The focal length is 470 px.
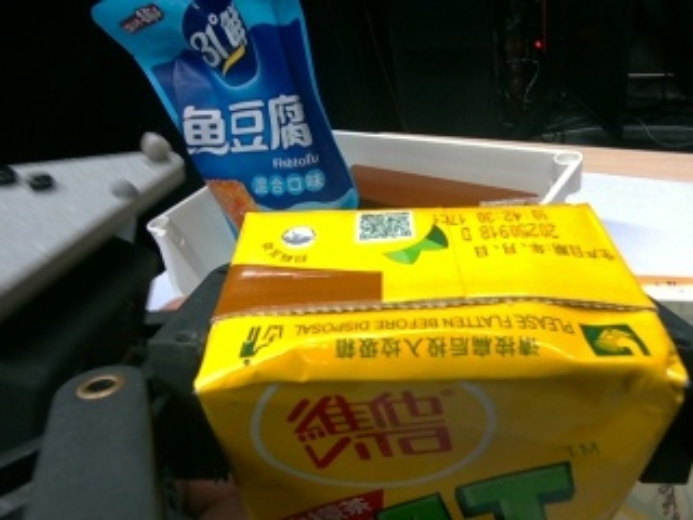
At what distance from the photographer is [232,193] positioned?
372mm

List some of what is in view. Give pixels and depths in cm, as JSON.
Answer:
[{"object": "carton", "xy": [421, 326], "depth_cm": 6.4}]

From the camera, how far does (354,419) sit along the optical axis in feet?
0.22

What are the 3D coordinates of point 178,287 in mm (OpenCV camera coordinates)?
(-141, 23, 405)

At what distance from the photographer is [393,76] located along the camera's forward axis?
1.53m

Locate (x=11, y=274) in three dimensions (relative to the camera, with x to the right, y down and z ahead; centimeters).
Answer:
(-5.0, 0.2, 7.3)

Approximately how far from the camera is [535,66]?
73.14 inches

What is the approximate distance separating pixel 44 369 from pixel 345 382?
5.2cm

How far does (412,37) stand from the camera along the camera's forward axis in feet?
4.75

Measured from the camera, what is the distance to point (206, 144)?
36.6 centimetres

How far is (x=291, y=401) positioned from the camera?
64 mm

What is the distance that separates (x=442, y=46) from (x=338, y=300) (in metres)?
1.57

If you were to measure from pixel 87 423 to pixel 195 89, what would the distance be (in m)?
0.34

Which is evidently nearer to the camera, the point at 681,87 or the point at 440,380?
the point at 440,380

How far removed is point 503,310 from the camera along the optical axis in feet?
0.21

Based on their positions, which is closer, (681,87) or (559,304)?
(559,304)

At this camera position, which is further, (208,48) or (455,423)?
(208,48)

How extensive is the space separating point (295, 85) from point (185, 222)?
0.579 feet
